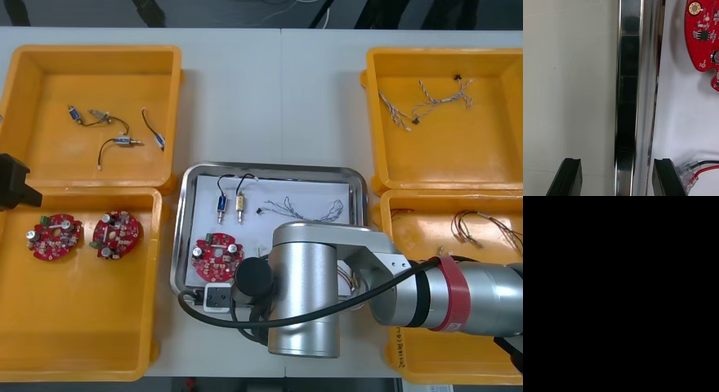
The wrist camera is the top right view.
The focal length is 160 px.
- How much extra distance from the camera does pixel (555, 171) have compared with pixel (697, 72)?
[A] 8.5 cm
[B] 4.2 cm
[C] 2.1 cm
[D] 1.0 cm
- [B]
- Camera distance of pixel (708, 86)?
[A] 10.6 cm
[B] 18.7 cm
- [A]
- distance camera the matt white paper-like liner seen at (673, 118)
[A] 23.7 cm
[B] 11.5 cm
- [B]
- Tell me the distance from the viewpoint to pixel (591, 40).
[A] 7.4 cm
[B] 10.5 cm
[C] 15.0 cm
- [B]
